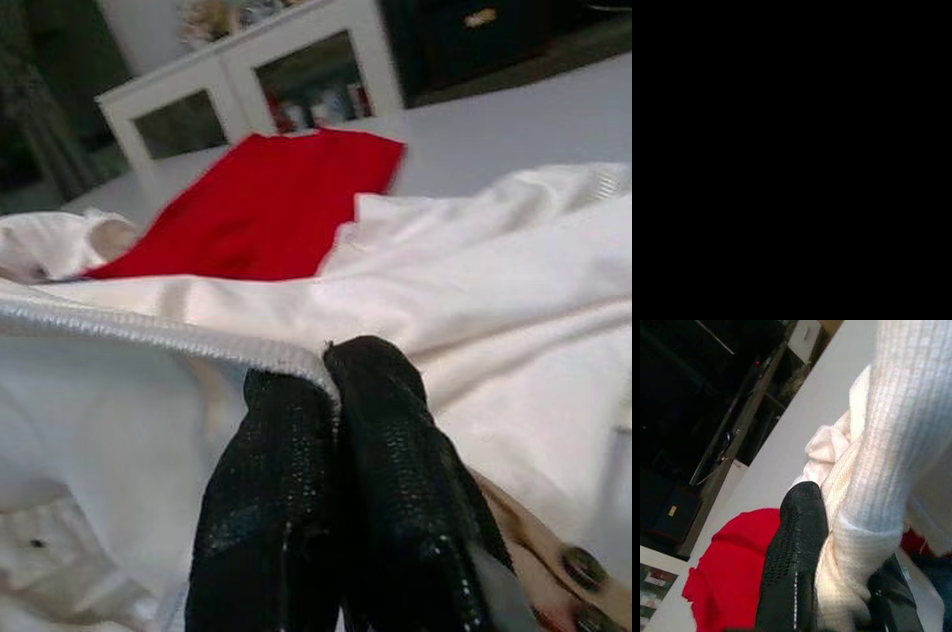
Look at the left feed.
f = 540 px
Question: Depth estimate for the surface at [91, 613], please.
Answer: 16.5 cm

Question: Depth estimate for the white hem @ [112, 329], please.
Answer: 7.6 cm

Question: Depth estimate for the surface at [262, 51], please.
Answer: 114.5 cm

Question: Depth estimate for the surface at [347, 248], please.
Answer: 33.6 cm

